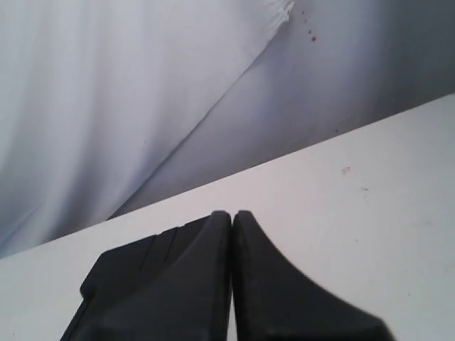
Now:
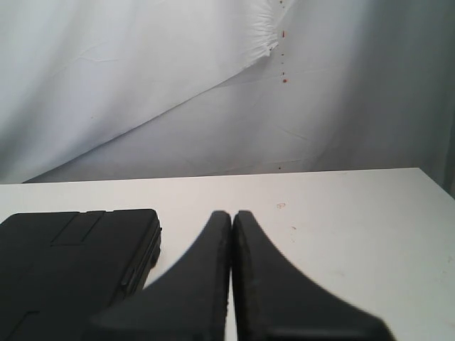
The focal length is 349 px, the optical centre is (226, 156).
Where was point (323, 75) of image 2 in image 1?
[352, 19]
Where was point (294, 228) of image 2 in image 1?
[366, 189]
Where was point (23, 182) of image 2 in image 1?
[108, 218]
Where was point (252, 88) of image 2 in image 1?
[281, 60]
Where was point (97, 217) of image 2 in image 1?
[172, 235]
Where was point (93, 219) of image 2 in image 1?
[169, 237]
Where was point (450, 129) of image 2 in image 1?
out of view
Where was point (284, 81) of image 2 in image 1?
[313, 39]
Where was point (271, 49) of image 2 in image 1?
[288, 12]
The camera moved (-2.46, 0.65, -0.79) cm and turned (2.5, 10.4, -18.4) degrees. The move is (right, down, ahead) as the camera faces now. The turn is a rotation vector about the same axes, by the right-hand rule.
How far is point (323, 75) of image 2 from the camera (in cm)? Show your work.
Same point in image 1: (352, 19)
Lens distortion: small
Corrected for the turn = (352, 19) rotated by (-2.5, -10.4, 18.4) degrees = (315, 77)
Disparity in x = 315 − 323 = -8 px, too small to triangulate
Depth by eye ≈ 88.1 cm
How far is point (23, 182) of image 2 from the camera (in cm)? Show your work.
Same point in image 1: (108, 218)
Lens distortion: small
Corrected for the turn = (108, 218) rotated by (-2.5, -10.4, 18.4) degrees = (14, 185)
Disparity in x = 14 − 23 = -9 px, too small to triangulate
Depth by eye ≈ 101.9 cm
